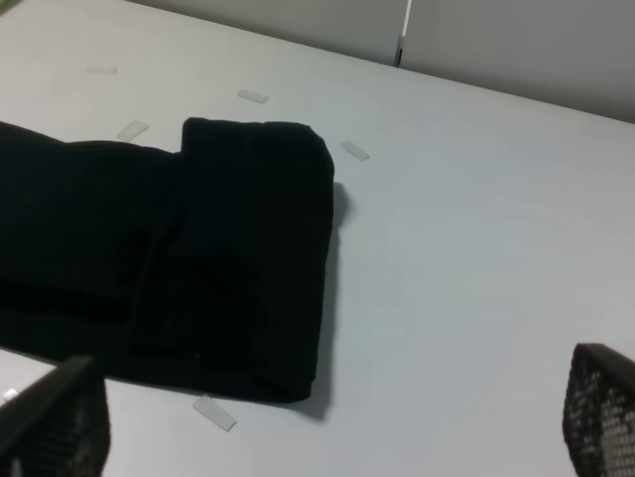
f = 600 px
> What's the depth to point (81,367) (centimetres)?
10.9 cm
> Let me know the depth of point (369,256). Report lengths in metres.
0.465 m
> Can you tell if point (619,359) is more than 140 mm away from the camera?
nope
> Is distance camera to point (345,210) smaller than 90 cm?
yep
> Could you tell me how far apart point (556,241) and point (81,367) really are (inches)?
17.8 in
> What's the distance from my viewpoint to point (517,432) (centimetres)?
37.6 cm
